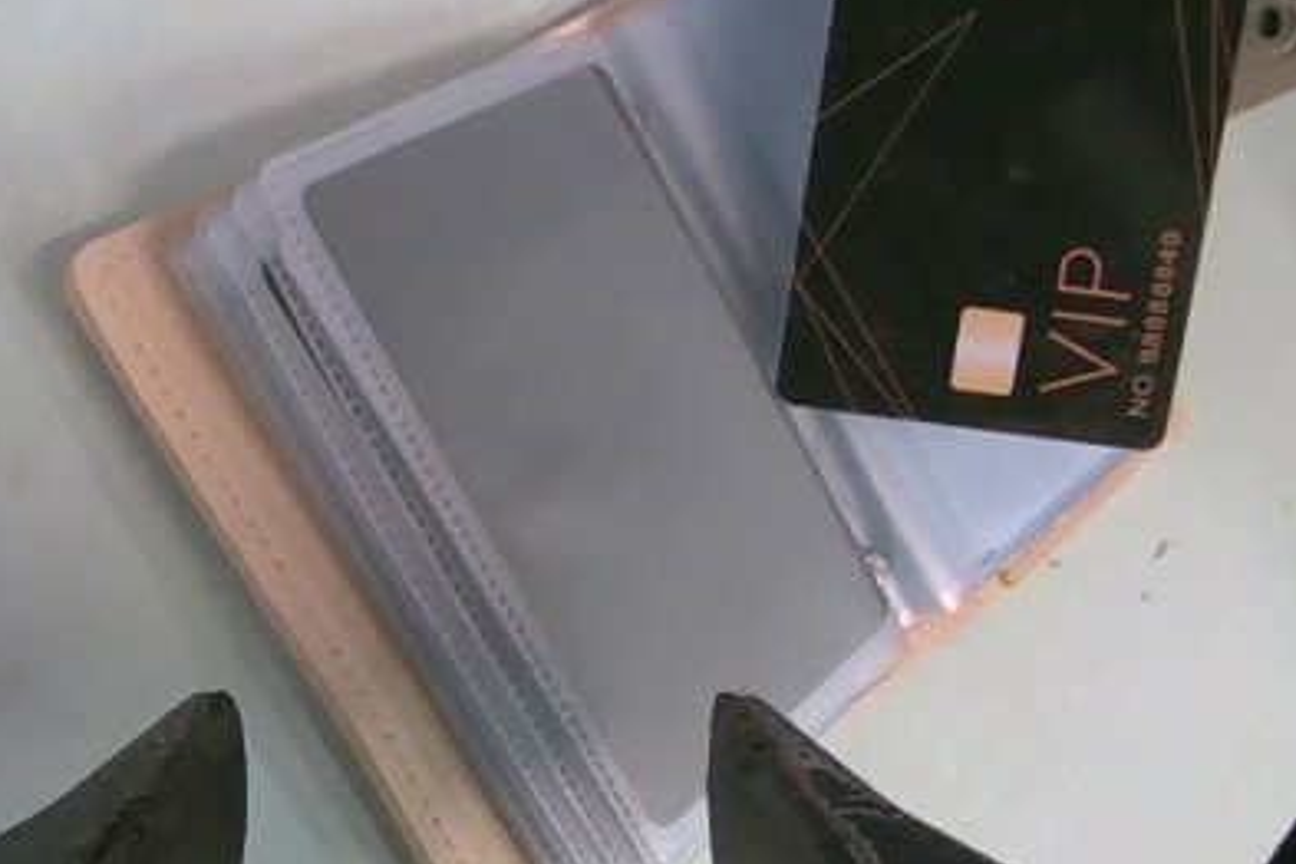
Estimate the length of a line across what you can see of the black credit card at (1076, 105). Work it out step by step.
Actual size ≈ 5.2 cm
Edges: (825, 67), (1222, 128)
Apparent size = sqrt((1222 - 825)^2 + (128 - 67)^2) = 402 px
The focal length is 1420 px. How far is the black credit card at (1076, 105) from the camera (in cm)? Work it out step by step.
Distance = focal length * actual size / apparent size = 1420 * 5.2 / 402 = 18.4 cm
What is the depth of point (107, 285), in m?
0.162
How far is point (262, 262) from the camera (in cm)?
15.9
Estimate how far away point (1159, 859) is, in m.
0.231
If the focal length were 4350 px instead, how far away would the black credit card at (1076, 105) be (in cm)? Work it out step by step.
Distance = focal length * actual size / apparent size = 4350 * 5.2 / 402 = 56.3 cm
